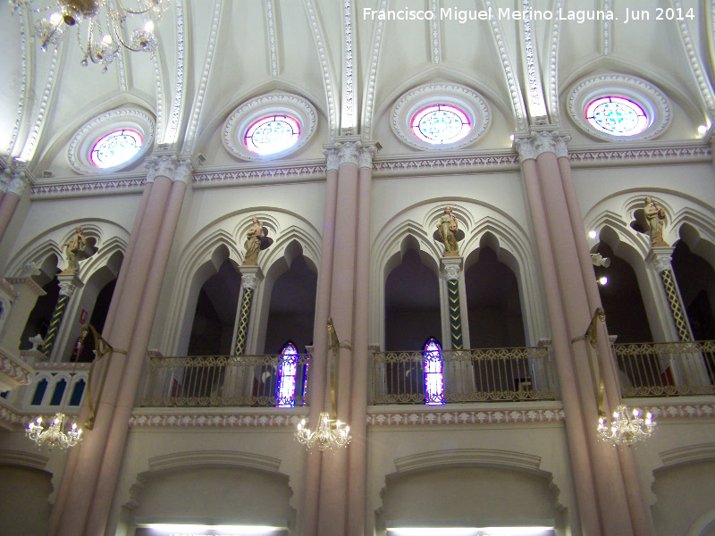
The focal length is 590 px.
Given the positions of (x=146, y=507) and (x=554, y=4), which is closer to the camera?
(x=146, y=507)

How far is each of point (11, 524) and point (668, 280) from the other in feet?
40.4

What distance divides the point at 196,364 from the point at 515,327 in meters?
9.68

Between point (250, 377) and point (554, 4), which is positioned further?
point (554, 4)

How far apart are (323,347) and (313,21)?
8172mm

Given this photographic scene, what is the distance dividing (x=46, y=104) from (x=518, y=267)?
1204 cm

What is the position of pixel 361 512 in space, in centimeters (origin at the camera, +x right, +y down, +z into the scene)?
(6, 361, 877)

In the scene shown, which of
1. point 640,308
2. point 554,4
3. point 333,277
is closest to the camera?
point 333,277

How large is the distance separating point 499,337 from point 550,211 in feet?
23.6

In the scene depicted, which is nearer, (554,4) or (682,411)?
(682,411)

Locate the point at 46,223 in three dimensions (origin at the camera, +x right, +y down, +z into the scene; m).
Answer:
(-7.15, -1.02, 13.68)

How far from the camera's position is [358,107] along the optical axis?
44.8ft

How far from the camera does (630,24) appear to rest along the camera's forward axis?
13828mm

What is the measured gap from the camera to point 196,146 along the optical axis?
45.9 ft

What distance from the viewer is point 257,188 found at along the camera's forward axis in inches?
526

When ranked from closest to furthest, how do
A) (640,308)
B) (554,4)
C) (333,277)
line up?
(333,277), (554,4), (640,308)

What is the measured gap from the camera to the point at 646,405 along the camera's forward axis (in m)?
9.30

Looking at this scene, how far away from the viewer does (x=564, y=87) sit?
14.0m

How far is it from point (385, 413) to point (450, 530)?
2016 mm

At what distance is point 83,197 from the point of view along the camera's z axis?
13.9 m

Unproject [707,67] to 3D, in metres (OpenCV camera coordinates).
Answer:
(7.63, -4.37, 12.96)

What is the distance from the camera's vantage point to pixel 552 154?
12078 millimetres

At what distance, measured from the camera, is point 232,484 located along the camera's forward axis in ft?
32.6
